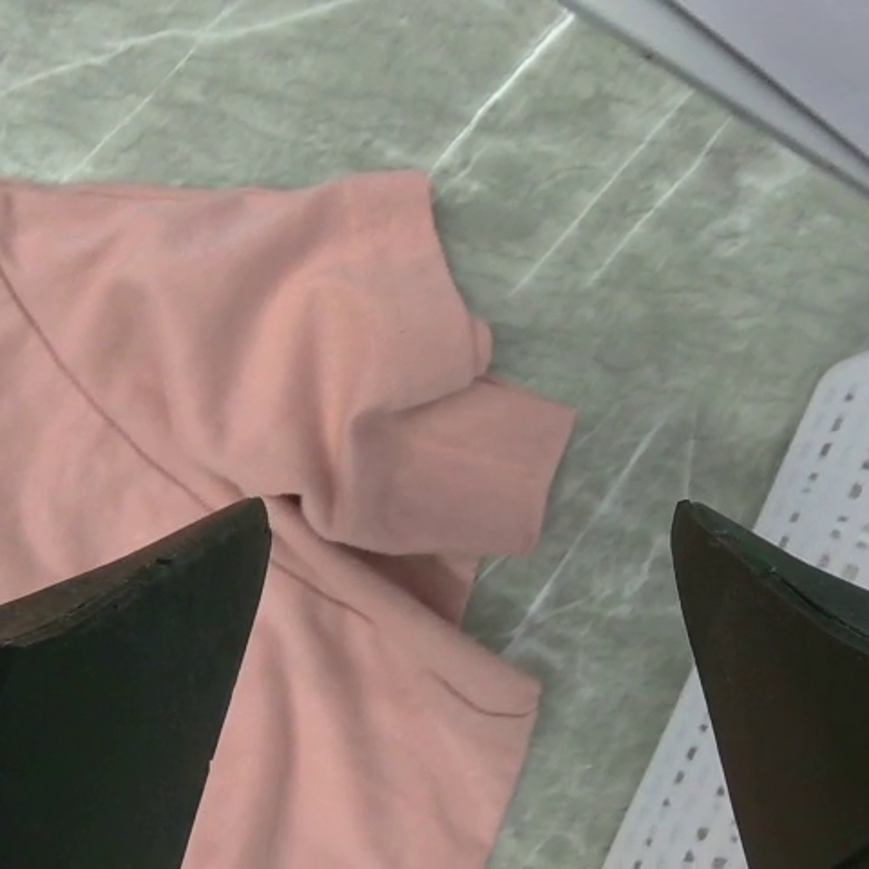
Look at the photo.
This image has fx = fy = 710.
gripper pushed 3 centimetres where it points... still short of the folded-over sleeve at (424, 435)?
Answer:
yes
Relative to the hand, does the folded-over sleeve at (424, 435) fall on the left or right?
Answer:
left
